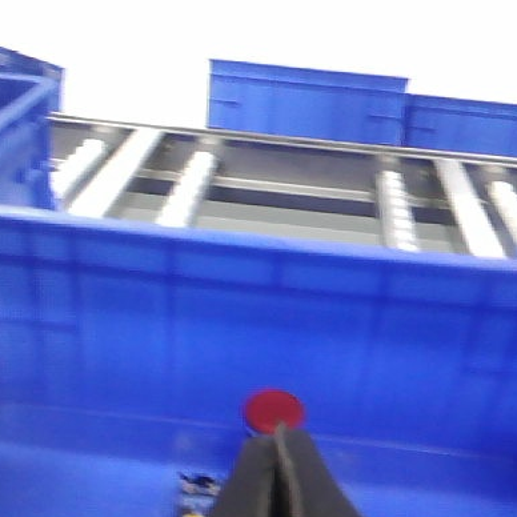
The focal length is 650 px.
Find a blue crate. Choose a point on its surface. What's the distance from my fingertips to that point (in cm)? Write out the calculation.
Where the fingertips would meet: at (276, 483), depth ≈ 11.7 cm
Blue crate: at (263, 99), depth ≈ 115.8 cm
Forward = object depth - fingertip depth = 115.8 - 11.7 = 104.1 cm
Right of the fingertips ≈ -1.8 cm
Down from the fingertips ≈ -39.8 cm
Straight-line distance = √(forward² + right² + down²) = √(104.1² + (-1.8)² + (-39.8)²) = 111.5 cm
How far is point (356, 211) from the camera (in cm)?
93.8
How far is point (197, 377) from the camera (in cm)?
45.1
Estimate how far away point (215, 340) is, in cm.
43.3
